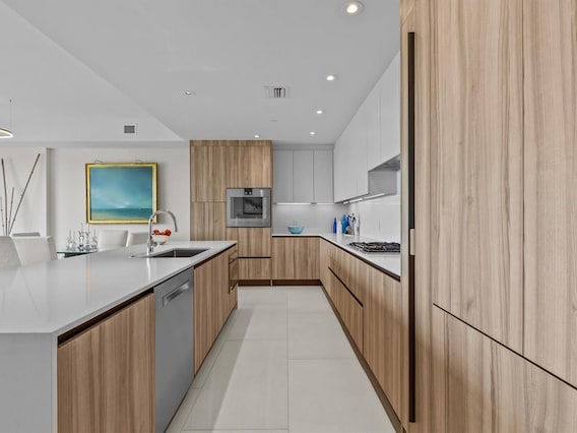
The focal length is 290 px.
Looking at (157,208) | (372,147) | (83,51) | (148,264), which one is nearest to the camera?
(148,264)

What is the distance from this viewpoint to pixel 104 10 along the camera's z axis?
1823 millimetres

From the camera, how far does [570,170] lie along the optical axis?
2.11 ft

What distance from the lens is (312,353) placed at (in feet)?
8.25

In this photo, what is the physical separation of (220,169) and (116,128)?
2.05 meters

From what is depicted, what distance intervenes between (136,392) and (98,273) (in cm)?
65

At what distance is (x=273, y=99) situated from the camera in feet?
10.6

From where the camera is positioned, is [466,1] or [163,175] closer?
[466,1]

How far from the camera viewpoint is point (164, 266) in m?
1.78

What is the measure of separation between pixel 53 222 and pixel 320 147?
534 centimetres

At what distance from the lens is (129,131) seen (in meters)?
5.17

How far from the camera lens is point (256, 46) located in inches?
87.4

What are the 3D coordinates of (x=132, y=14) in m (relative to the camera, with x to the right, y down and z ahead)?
(-0.99, -1.28, 1.86)

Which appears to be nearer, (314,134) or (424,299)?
(424,299)

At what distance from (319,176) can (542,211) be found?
190 inches

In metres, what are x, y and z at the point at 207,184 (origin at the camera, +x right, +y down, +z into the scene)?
(-1.39, -0.55, 5.03)

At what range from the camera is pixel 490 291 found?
883 mm

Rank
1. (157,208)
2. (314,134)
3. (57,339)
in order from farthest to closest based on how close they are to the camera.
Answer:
(157,208), (314,134), (57,339)

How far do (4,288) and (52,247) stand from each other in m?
2.51

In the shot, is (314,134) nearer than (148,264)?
No

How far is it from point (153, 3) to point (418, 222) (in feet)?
6.46

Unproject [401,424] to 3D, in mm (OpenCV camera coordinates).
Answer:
(578, 1061, 1509)

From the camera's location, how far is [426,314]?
1270 mm
